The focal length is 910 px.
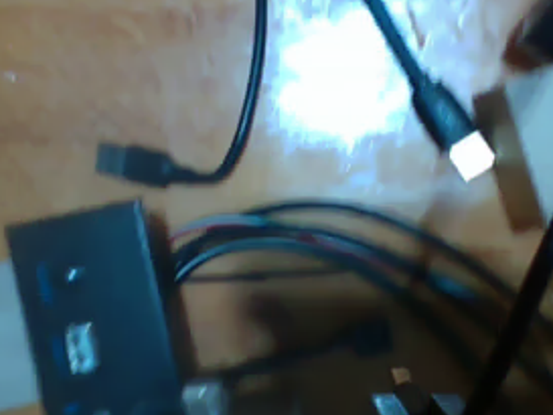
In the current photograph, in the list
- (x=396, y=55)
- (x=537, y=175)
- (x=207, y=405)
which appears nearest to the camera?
(x=207, y=405)

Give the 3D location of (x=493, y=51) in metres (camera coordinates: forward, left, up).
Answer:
(0.339, -0.080, 0.057)

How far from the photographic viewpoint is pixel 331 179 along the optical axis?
1.128 feet

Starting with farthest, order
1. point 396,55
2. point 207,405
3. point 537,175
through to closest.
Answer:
1. point 396,55
2. point 537,175
3. point 207,405

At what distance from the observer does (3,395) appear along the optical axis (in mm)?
300

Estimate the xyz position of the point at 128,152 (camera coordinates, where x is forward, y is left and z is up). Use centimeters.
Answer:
(33.7, 5.5, 2.0)

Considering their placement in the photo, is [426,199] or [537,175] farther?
[426,199]

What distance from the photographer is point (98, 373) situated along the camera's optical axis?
0.881ft

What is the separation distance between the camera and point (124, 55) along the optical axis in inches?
13.56

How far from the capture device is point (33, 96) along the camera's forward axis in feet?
1.137

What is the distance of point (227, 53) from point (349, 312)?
0.354 feet

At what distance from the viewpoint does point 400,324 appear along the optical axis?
34.5cm

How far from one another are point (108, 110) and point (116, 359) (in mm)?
114

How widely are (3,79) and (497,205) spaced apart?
0.192 meters

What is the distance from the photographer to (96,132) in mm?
346

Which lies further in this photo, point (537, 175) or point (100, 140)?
point (100, 140)

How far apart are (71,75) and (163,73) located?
1.37 inches

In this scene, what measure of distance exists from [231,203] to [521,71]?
118mm

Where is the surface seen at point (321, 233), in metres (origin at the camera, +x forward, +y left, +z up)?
(0.342, -0.017, -0.010)

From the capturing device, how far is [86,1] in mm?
344

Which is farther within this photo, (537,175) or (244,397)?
(244,397)

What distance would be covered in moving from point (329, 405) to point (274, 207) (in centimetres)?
7.8

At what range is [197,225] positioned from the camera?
34.3 cm
